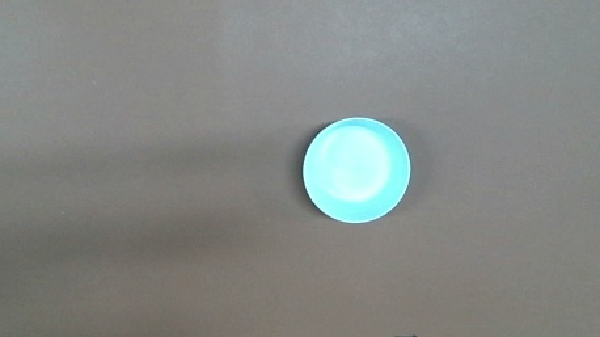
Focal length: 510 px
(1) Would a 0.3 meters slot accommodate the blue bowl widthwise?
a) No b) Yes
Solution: b) Yes
